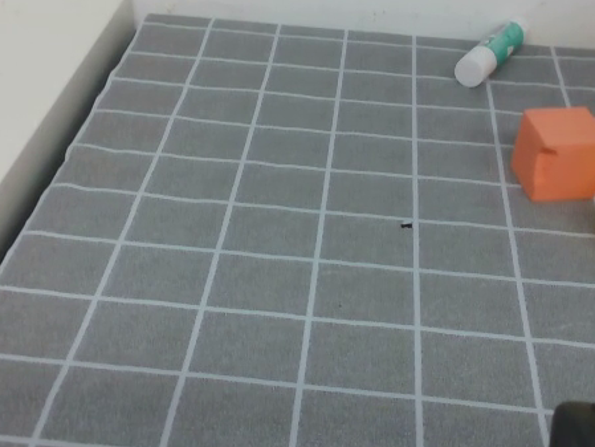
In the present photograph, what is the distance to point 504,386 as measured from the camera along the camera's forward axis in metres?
0.337

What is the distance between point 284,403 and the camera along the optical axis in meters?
0.328

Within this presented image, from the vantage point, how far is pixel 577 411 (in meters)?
0.105

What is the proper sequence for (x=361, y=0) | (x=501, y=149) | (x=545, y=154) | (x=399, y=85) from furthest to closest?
(x=361, y=0), (x=399, y=85), (x=501, y=149), (x=545, y=154)

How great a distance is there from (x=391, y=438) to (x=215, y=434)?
0.230 ft

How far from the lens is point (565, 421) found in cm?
10.5

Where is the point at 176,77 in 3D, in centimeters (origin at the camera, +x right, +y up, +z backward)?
(-8.1, 9.8, -54.2)

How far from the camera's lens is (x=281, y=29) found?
1.970 ft

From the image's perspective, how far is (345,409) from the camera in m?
0.326

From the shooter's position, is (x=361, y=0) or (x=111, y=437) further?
(x=361, y=0)

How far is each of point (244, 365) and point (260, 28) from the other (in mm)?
330

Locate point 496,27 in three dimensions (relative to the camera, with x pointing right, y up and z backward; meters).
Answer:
(0.143, 0.141, -0.584)

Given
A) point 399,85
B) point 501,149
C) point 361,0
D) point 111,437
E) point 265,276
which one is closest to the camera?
point 111,437

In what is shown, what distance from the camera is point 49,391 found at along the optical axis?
331mm

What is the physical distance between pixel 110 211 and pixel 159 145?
0.219ft

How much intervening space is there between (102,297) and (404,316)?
0.141 metres

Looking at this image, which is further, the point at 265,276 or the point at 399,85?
the point at 399,85

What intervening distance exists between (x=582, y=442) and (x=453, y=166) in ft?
1.243

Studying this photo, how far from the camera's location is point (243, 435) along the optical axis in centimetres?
31.5

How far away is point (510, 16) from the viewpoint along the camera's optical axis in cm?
57.9

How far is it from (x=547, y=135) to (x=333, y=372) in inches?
7.13

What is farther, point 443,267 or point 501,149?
point 501,149

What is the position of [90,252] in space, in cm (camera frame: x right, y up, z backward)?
(-10.3, -1.5, -40.0)
